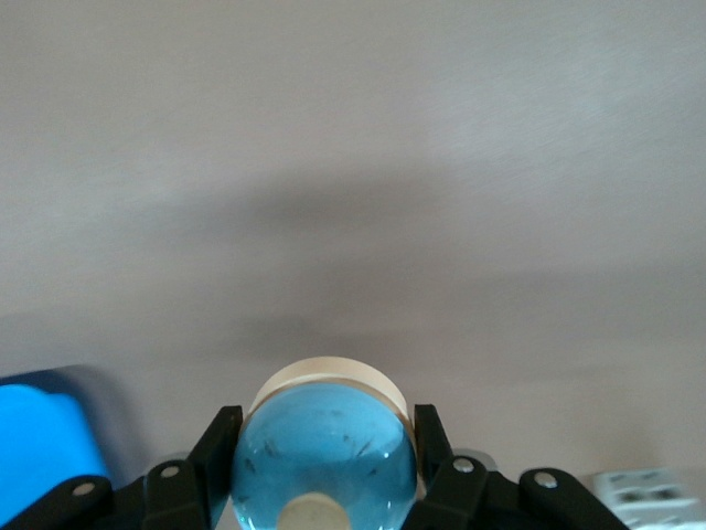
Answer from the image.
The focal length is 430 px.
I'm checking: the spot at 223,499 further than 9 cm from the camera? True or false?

True

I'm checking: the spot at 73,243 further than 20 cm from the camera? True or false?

True

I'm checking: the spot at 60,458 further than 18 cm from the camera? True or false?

True

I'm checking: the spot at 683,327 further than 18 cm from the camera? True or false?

True

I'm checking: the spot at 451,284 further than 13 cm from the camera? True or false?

True

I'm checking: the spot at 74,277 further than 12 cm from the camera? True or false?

True

